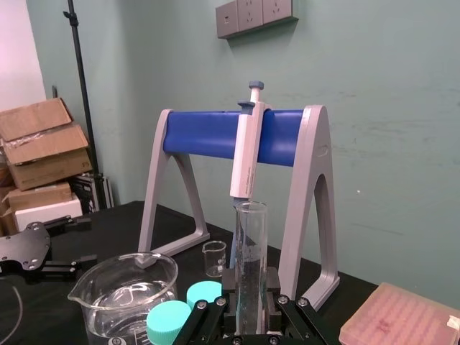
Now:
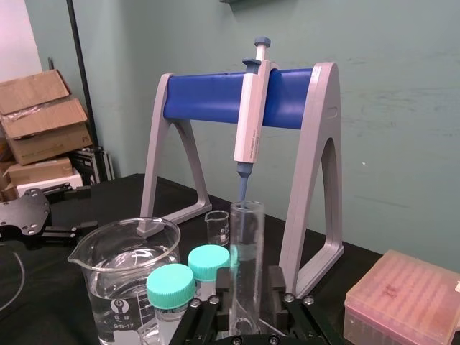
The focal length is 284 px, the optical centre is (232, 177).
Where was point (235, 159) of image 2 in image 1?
[231, 194]
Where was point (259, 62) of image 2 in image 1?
[253, 104]
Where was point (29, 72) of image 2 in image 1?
[33, 100]
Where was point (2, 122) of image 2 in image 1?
[4, 148]
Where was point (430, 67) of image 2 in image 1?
[417, 101]
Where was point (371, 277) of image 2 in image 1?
[364, 311]
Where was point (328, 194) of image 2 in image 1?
[321, 226]
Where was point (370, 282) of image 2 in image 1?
[364, 317]
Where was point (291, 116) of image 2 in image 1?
[284, 154]
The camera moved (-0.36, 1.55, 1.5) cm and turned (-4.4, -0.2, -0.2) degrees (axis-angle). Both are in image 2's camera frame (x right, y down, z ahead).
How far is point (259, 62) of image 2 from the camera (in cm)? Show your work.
Same point in image 1: (253, 104)
Lens distortion: small
Without the rotation = (253, 104) rotated by (4.4, 0.2, 0.2) degrees = (255, 80)
Disparity in y = 80 - 62 = 18 px
Pixels from centre = 80 - 177 = -97 px
Depth = (focal length × move down - pixels from centre × move ahead) / disparity = (284 × 1.55 - (-97) × 1.5) / 18 = (440.2 - (-145.5)) / 18 = 585.7 / 18 = 32.5 cm
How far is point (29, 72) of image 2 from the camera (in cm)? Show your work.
Same point in image 1: (33, 100)
Lens distortion: small
Without the rotation = (33, 100) rotated by (4.4, 0.2, 0.2) degrees = (30, 76)
Disparity in y = 76 - 72 = 4 px, too small to triangulate
Estimated depth ≈ 221.8 cm
